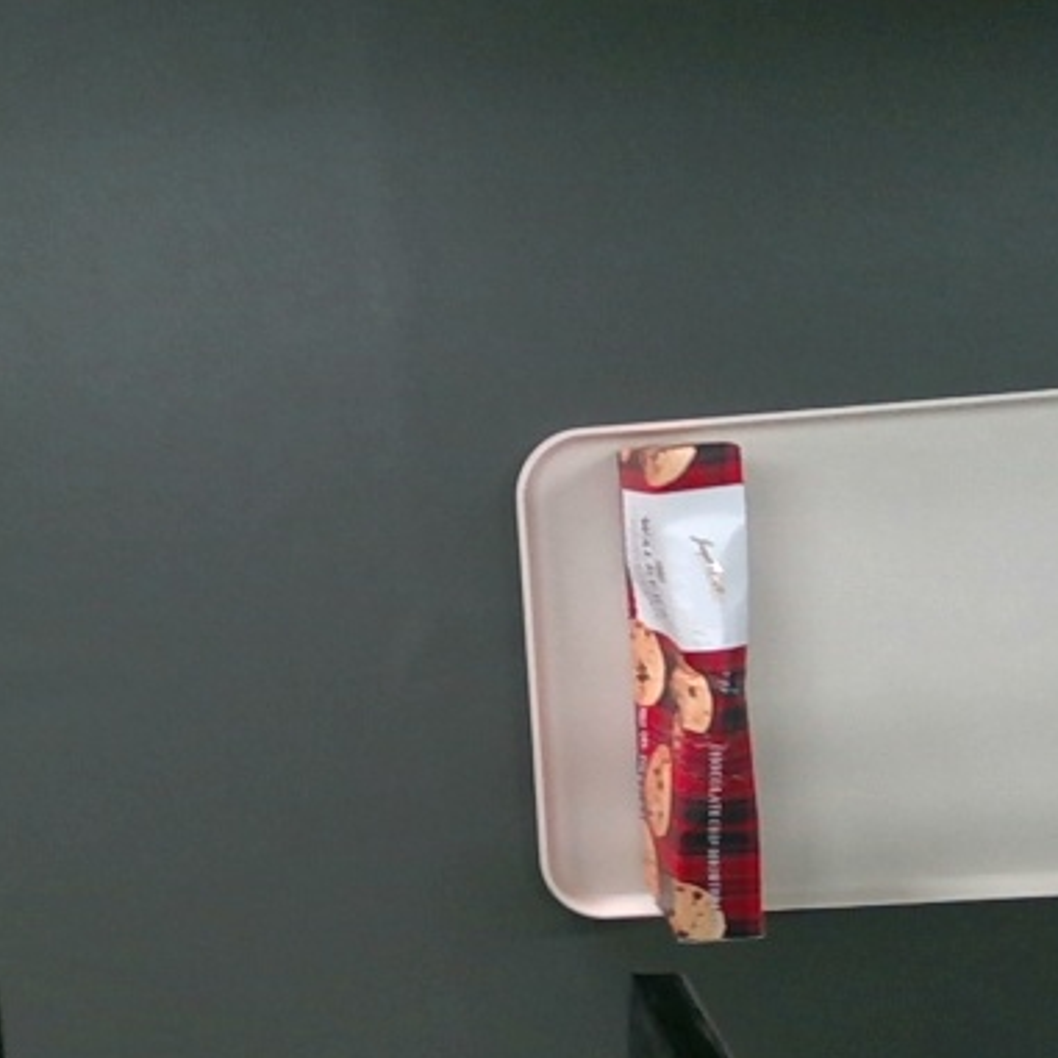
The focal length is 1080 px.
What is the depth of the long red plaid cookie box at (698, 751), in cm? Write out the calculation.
Real span ≈ 22.9 cm
Opposite edges: (680, 445), (709, 938)
Apparent span = √((709 − 680)² + (938 − 445)²) = 494 px
Distance = focal length × real span / apparent span = 1080 × 22.9 / 494 = 50.1 cm
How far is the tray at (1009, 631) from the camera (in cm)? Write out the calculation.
Real span ≈ 25.6 cm
Opposite edges: (888, 406), (919, 899)
Apparent span = √((919 − 888)² + (899 − 406)²) = 494 px
Distance = focal length × real span / apparent span = 1080 × 25.6 / 494 = 56.0 cm
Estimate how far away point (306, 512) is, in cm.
56.8
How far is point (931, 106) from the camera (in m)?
0.512
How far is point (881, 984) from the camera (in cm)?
57.6
